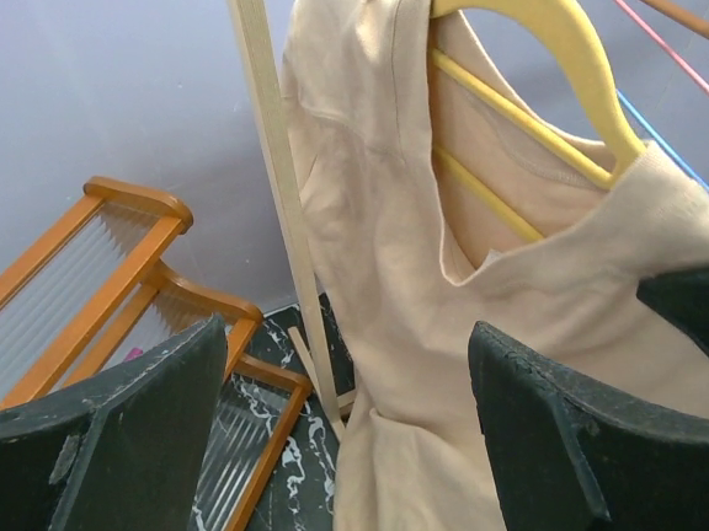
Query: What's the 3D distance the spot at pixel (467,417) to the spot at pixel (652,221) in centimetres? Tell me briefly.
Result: It's about 21.9 cm.
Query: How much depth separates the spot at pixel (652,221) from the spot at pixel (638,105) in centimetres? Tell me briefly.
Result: Estimated 61.1 cm.
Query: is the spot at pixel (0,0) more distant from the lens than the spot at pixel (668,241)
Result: yes
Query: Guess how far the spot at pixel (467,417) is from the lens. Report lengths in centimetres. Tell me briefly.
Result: Looks like 36.2 cm.
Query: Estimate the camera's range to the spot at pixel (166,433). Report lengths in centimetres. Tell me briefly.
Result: Looks like 10.2 cm.
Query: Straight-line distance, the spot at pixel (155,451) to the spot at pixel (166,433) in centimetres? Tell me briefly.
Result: ~0.6 cm
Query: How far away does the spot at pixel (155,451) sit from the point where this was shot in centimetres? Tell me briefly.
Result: It's 9.6 cm away.
